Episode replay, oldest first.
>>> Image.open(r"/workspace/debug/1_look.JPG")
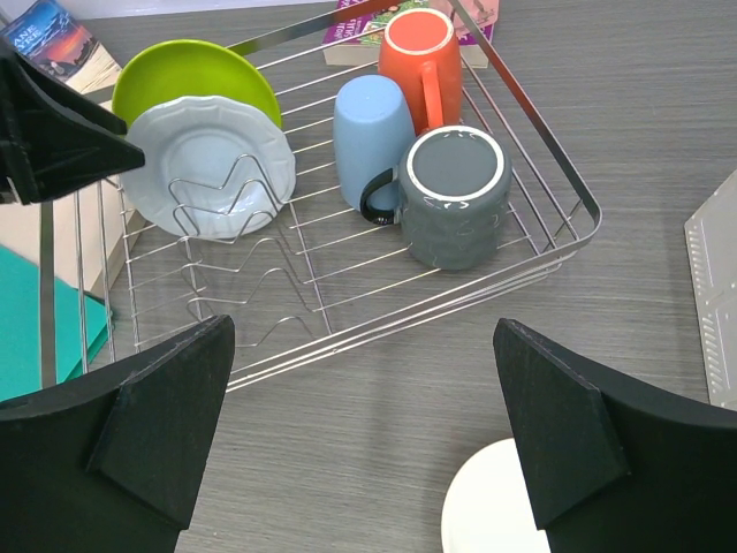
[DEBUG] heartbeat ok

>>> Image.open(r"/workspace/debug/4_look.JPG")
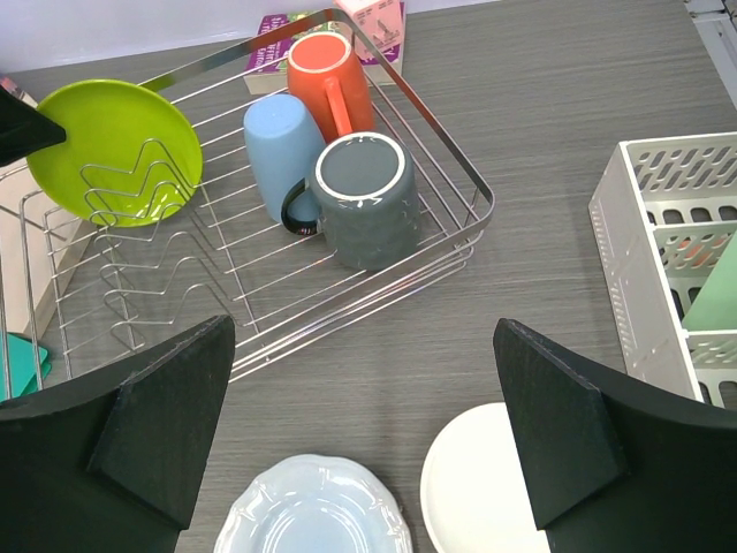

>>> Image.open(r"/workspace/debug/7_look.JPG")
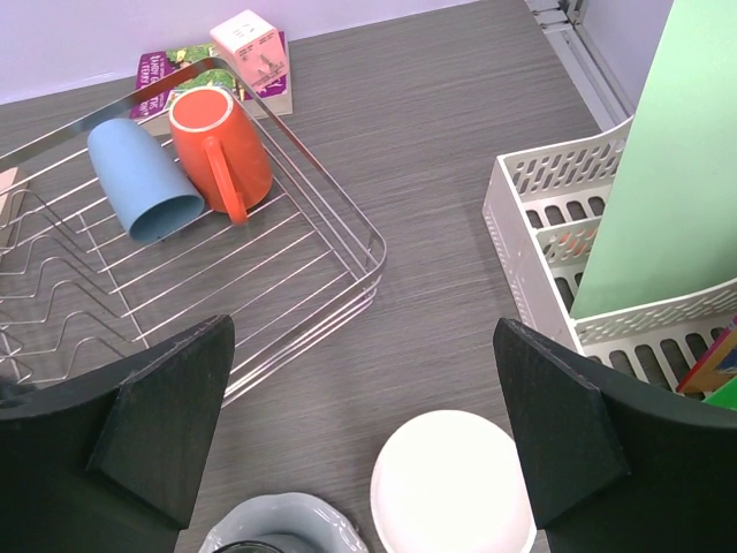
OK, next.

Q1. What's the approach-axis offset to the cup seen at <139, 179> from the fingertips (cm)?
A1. 24.4

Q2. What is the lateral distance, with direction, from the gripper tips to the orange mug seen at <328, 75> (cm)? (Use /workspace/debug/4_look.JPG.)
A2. left: 3.4

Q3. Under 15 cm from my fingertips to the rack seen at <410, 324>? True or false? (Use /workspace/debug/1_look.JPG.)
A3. False

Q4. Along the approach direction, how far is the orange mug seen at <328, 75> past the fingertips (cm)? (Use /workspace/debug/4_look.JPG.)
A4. 29.9

